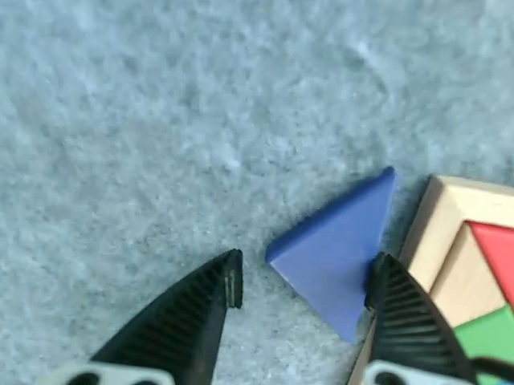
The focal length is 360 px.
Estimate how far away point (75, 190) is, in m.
0.118
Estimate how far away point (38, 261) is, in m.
0.130
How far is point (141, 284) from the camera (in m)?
0.134
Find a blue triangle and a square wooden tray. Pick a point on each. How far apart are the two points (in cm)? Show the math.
Blue triangle: at (337, 249), depth ≈ 11.8 cm
Square wooden tray: at (438, 204), depth ≈ 10.8 cm
Difference across the image ≈ 3.2 cm
Depth difference = 11.8 − 10.8 = 1.0 cm
Distance = √(difference across the image² + depth difference²) = √(3.2² + 1.0²) = 3.4 cm
